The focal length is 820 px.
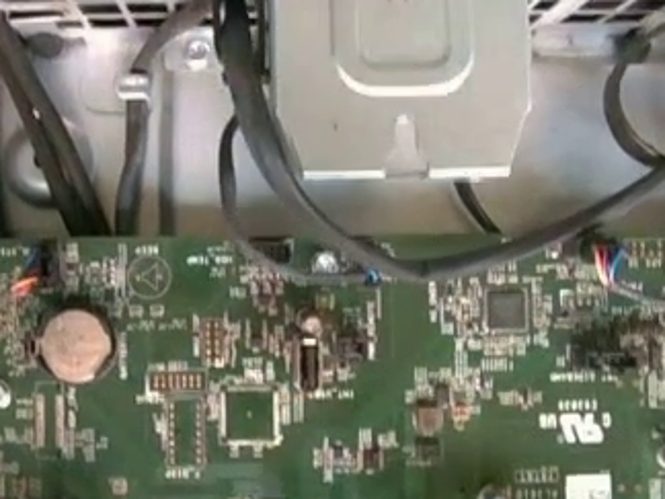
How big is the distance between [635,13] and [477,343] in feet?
0.345

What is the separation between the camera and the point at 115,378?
22.9 centimetres

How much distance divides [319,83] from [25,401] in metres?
0.135

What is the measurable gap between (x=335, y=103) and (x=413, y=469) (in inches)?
4.92

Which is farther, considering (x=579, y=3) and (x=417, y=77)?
(x=579, y=3)

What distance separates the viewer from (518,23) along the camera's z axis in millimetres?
158

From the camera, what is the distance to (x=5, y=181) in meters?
0.241

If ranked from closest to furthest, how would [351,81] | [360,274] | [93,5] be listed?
[351,81] → [93,5] → [360,274]

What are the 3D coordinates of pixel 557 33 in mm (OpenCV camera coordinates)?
(68, -66, 255)

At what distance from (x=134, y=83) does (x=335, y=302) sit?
0.292 feet

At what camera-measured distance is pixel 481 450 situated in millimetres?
240

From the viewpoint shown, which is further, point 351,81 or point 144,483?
point 144,483

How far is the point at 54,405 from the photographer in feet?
0.745

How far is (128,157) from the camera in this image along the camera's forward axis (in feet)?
0.795

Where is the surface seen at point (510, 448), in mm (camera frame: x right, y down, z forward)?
(50, 56, 241)

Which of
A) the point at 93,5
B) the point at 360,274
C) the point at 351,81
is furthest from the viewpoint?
the point at 360,274

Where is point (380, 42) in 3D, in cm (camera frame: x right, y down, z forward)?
(0.9, -3.9, 15.4)

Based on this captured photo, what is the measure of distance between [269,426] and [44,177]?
100mm

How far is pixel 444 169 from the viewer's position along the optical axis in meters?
0.155

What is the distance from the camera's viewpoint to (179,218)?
0.246 metres

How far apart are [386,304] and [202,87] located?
0.086 meters

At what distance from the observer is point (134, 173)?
0.242 m
